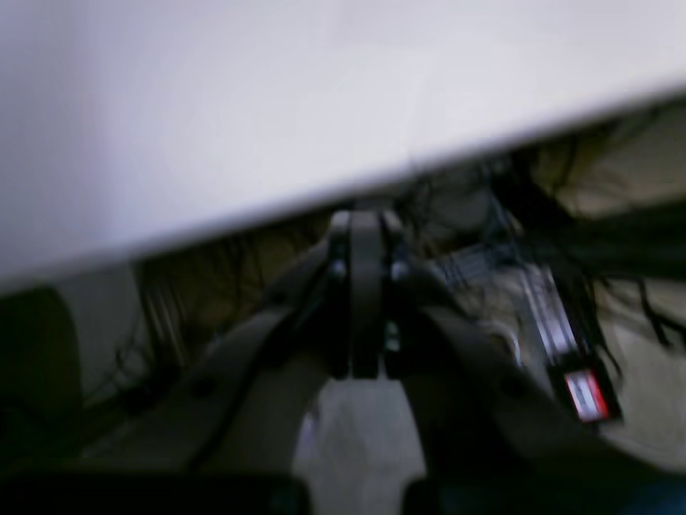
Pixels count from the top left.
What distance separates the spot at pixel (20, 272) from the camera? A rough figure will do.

approx. 18 centimetres

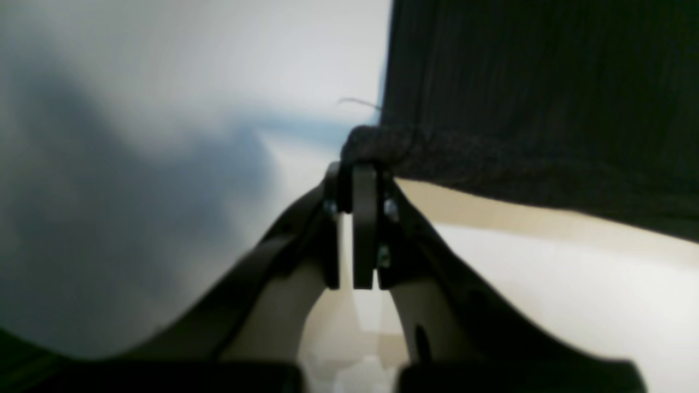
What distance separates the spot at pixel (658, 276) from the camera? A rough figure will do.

approx. 14 centimetres

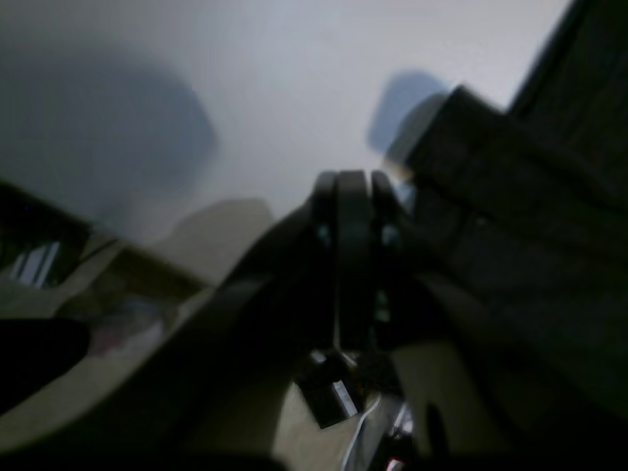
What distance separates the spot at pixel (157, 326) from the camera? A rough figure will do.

approx. 91 centimetres

